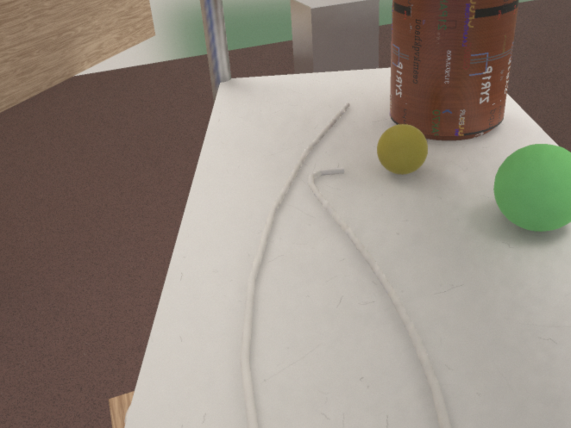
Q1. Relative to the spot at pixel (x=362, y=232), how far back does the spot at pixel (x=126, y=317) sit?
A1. Around 173.0 cm.

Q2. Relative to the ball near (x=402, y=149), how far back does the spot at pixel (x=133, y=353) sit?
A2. Around 154.5 cm.

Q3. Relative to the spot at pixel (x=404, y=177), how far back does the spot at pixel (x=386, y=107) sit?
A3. Around 9.8 cm.

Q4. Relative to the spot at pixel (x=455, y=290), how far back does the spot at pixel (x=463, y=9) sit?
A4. Around 8.1 cm.

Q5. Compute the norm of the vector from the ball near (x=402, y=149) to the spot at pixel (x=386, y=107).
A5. Around 12.3 cm.

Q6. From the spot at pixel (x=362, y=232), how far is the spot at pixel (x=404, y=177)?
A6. Around 6.5 cm.

